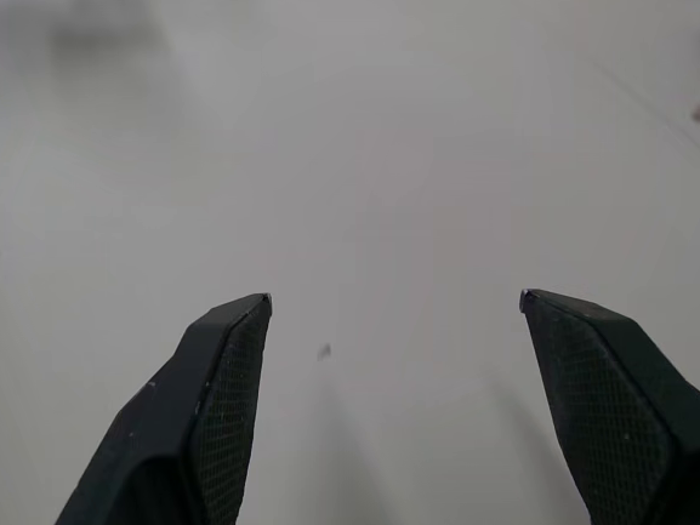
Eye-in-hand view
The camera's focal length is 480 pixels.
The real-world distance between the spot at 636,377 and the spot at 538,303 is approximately 0.032 meters.
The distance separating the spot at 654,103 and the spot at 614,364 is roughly 0.267 meters.
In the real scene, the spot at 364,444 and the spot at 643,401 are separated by 0.092 meters, point to point.
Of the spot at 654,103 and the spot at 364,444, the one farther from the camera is the spot at 654,103.
